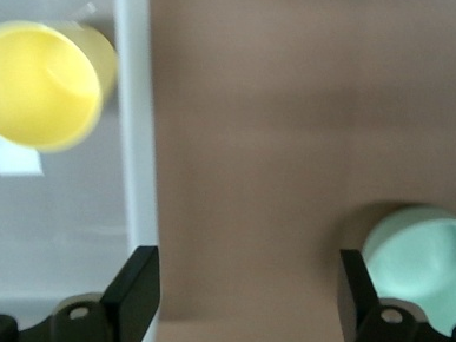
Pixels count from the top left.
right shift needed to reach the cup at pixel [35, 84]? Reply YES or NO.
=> NO
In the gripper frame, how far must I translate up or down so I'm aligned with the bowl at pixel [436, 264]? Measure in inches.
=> Go 3.9 inches down.
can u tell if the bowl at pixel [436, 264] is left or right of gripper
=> I'd say right.
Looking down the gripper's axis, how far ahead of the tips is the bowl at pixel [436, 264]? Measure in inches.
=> Something like 9.6 inches.
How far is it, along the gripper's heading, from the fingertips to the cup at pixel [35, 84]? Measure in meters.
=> 0.156 meters more.
